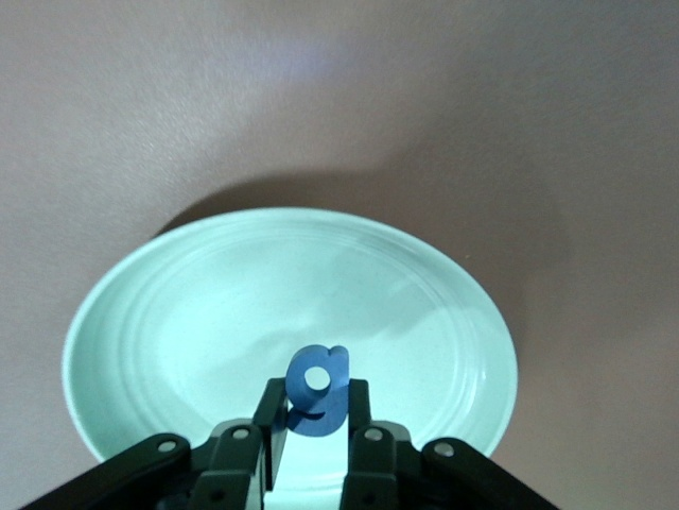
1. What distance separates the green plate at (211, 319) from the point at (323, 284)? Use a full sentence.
The Euclidean distance from the green plate at (211, 319) to the point at (323, 284) measures 0.054 meters.
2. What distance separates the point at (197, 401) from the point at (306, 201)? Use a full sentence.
The Euclidean distance from the point at (197, 401) to the point at (306, 201) measures 0.121 meters.
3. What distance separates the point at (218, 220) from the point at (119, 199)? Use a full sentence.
The Euclidean distance from the point at (218, 220) to the point at (119, 199) measures 0.055 meters.
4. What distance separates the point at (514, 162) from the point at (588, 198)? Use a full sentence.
The Euclidean distance from the point at (514, 162) to the point at (588, 198) measures 0.038 meters.
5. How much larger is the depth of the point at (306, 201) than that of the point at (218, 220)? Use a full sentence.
The point at (306, 201) is more remote from the camera than the point at (218, 220) by 0.028 meters.
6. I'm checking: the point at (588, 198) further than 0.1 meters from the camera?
Yes
